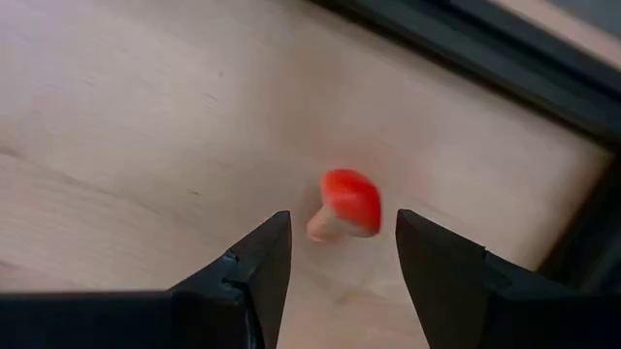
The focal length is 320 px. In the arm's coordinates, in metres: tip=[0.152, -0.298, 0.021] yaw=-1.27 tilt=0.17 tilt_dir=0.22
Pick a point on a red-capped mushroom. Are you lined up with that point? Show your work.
Red-capped mushroom: at (350, 206)
Where the gripper would land: (336, 215)
Offset right in the image ≈ 0.005 m
Offset up in the image ≈ 0.004 m
Image right, in the arm's axes = (cos(yaw), sin(yaw)) = (cos(-1.27), sin(-1.27)) = (0.296, -0.955)
Image up, in the arm's axes = (-sin(yaw), cos(yaw)) = (0.955, 0.296)
Move = offset right * image right + offset up * image up = 0.005 * (0.296, -0.955) + 0.004 * (0.955, 0.296) = (0.005, -0.004) m
Target = tip + move = (0.152, -0.298) + (0.005, -0.004) = (0.157, -0.302) m
Length of the move = sqrt(0.005^2 + (-0.004)^2) = 0.006 m
Lined up (within 0.02 m)? 0.006 < 0.02, so yes
